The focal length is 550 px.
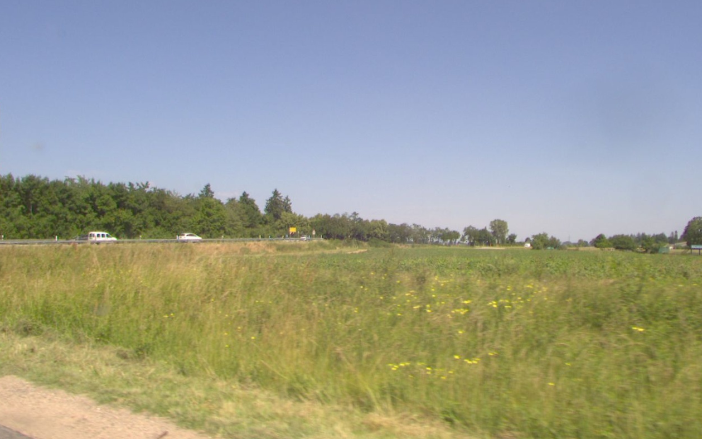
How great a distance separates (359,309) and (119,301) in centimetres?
409

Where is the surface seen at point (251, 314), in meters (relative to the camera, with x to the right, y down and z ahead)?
(-1.46, 1.36, 8.16)

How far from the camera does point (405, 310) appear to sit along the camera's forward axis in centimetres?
844

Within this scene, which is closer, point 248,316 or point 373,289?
point 248,316

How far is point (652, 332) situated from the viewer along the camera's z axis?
5.73 m

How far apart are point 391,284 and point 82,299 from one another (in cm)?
532

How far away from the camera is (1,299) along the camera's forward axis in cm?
1055

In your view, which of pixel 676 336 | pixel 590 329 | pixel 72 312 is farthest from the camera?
pixel 72 312

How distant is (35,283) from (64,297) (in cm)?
199

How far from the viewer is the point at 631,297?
24.0 feet

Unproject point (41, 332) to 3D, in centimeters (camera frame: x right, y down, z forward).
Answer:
(-492, 173, 895)

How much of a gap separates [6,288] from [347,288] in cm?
655

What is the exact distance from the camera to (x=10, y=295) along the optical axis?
33.6ft

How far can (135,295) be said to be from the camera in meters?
9.88

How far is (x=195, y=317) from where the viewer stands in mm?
9047

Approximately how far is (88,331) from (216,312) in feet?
7.08

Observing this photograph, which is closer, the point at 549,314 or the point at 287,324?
the point at 549,314

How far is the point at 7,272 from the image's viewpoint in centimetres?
1195

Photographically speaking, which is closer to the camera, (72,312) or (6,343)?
(6,343)

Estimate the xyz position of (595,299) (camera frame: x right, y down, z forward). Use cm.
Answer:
(346, 109, 756)

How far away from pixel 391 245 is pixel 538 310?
52.7 feet

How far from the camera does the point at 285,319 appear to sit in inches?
303

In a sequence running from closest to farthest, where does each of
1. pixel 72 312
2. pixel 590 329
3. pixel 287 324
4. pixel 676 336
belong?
pixel 676 336 < pixel 590 329 < pixel 287 324 < pixel 72 312
